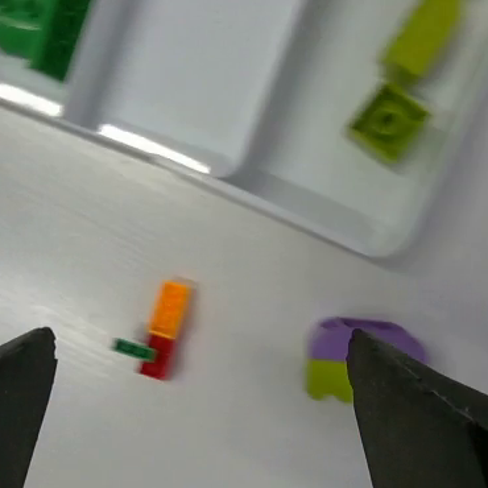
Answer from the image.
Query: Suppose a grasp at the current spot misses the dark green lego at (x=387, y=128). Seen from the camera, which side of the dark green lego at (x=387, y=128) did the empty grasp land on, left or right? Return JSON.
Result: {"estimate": "left"}
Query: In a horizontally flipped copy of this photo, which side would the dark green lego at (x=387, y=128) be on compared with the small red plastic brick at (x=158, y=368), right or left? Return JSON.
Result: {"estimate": "left"}
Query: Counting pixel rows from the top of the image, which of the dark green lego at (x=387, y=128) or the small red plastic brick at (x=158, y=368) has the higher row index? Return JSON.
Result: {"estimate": "the small red plastic brick"}
